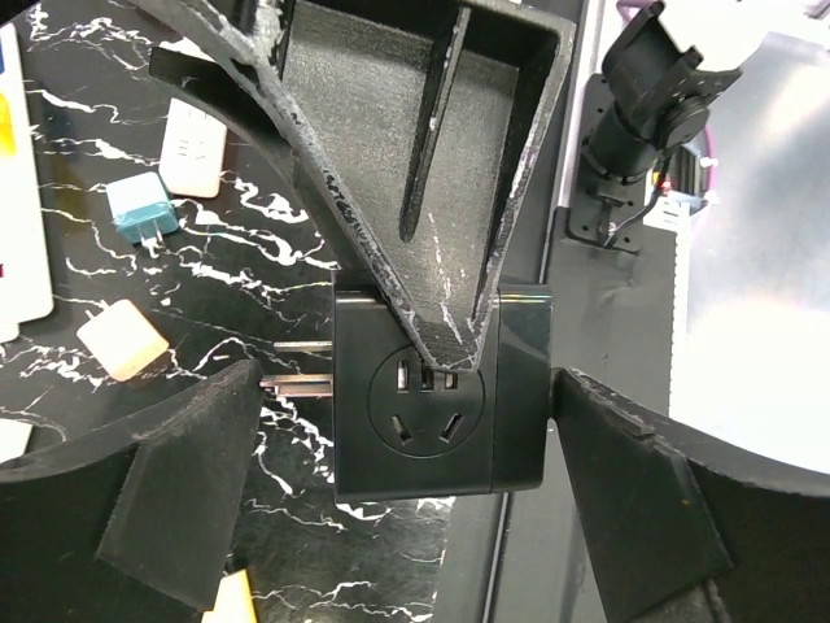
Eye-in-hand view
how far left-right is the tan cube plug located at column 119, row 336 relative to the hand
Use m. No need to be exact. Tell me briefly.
About 0.21 m to the left, I think.
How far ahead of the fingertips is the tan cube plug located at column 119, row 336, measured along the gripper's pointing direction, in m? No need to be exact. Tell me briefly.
Approximately 0.14 m.
